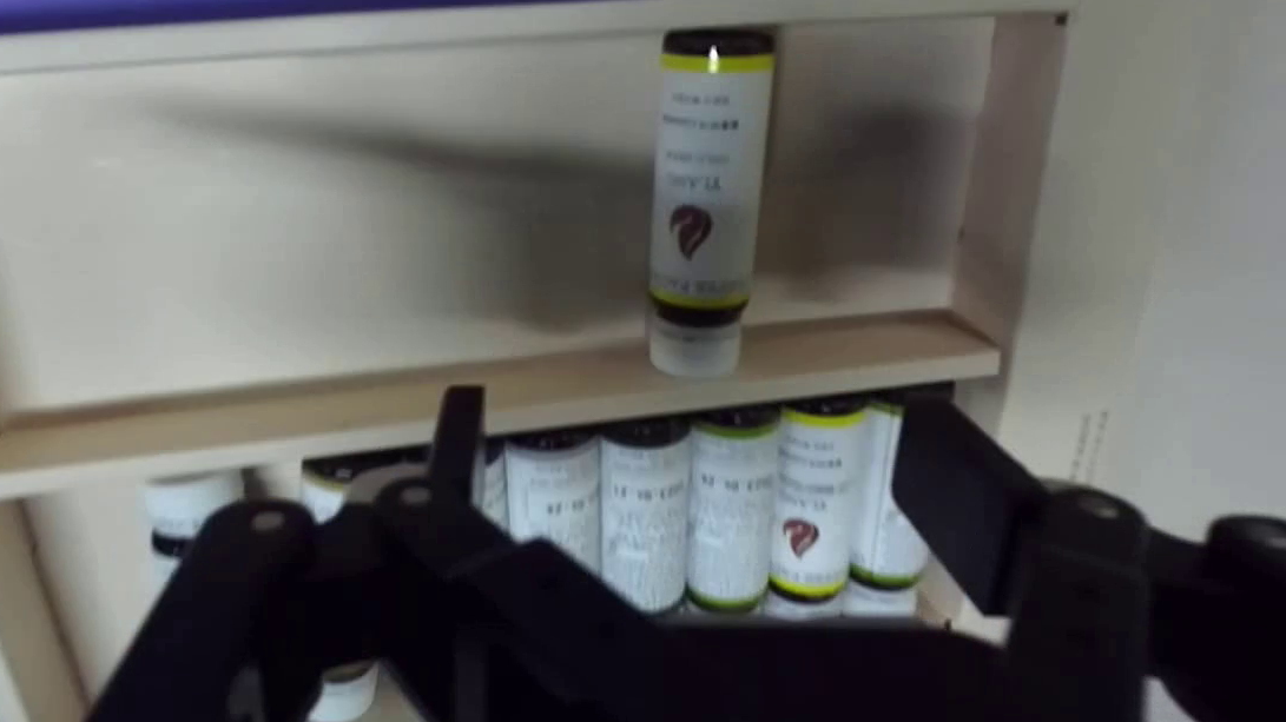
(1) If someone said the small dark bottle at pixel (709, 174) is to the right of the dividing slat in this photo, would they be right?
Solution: Yes.
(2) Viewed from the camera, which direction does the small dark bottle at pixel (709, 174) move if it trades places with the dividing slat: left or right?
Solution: Left.
